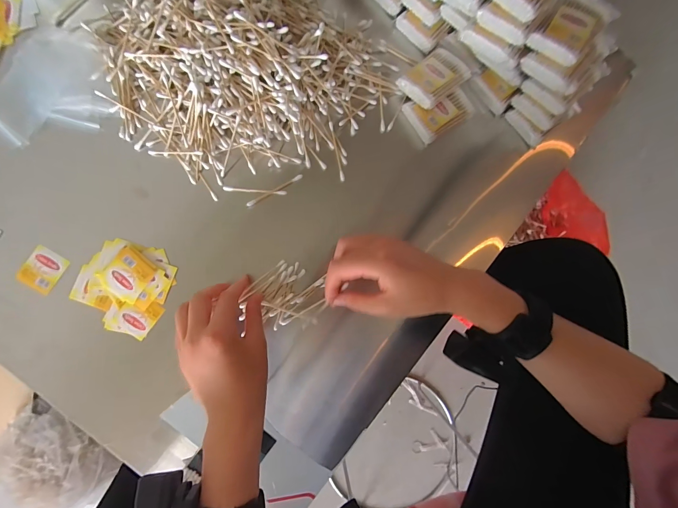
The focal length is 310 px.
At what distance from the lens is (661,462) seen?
22.7 centimetres

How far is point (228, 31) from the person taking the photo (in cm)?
30.3

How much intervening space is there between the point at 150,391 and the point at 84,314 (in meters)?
0.123

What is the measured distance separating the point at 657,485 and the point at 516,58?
1.349 feet

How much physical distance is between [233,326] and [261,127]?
21.6 centimetres

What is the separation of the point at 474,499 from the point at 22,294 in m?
0.576

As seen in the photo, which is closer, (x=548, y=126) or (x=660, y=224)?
(x=548, y=126)

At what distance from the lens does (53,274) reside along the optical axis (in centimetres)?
33.8

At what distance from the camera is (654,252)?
1093 mm

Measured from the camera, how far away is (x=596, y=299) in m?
0.357

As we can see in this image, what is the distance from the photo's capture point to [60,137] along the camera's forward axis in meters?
0.343

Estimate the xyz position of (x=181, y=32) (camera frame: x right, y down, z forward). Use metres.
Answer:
(-0.168, -0.236, 0.327)

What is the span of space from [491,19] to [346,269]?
0.297 meters

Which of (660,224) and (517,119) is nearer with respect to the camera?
(517,119)

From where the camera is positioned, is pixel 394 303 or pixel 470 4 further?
pixel 470 4

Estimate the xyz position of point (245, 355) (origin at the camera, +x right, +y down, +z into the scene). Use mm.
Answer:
(-85, 92, 280)

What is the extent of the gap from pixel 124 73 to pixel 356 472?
94.3 centimetres

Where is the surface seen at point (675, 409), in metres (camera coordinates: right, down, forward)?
(0.269, 0.124, 0.246)

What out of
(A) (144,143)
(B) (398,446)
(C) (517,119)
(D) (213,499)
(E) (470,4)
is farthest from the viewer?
(B) (398,446)

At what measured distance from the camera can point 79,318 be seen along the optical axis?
1.204 ft

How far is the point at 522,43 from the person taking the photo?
31.2cm

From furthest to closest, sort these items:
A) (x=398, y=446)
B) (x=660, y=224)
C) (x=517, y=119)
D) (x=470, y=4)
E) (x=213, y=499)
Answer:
(x=660, y=224)
(x=398, y=446)
(x=517, y=119)
(x=470, y=4)
(x=213, y=499)

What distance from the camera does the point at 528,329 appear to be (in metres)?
0.271
